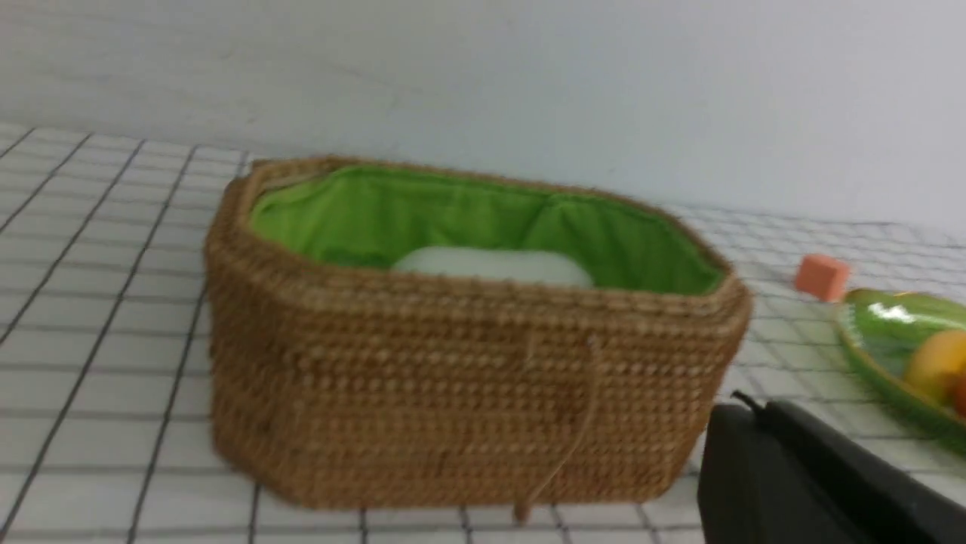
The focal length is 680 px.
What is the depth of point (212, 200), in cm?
59.2
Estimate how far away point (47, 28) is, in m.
0.641
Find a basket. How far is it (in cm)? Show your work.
Location: (468, 393)
Opposite edges: (212, 321), (724, 372)
Size in pixels = sqrt((724 - 212)^2 + (372 - 321)^2) = 515 px
Real size: about 23.4 cm
Distance from the camera = focal length * real size / size in pixels = 680 * 23.4 / 515 = 30.9 cm
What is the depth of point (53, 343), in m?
0.383
